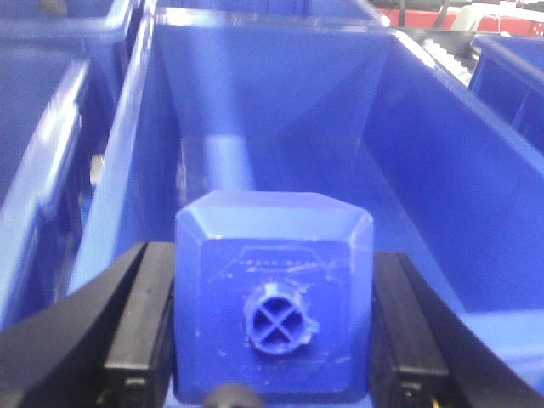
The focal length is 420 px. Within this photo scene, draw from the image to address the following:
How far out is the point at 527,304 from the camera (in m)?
0.349

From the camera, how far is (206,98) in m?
0.589

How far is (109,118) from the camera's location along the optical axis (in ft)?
1.618

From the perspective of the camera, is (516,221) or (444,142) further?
(444,142)

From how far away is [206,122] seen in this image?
0.612 m

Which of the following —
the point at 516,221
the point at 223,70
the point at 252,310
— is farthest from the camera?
the point at 223,70

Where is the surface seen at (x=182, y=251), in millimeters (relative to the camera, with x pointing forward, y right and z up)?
(89, -17, -14)

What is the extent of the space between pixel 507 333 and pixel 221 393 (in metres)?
0.194

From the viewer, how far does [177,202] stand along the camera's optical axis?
510 millimetres

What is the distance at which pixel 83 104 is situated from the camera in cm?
42.8

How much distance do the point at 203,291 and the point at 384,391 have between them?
40mm

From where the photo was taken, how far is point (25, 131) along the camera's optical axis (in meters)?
0.461

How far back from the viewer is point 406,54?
0.536m

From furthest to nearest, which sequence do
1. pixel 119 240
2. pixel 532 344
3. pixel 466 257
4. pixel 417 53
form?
pixel 417 53 → pixel 466 257 → pixel 119 240 → pixel 532 344

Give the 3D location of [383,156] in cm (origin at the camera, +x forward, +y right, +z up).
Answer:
(59.2, 17.1, 4.0)

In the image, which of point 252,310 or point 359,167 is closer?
point 252,310

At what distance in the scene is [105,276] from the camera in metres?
0.096

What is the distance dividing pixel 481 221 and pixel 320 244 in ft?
1.220

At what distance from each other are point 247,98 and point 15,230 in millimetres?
407

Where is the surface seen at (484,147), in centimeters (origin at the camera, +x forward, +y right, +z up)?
(39.7, 20.9, 3.5)

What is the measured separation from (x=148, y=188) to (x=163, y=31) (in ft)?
0.807

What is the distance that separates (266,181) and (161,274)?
0.461 m

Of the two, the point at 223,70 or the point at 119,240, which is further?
the point at 223,70
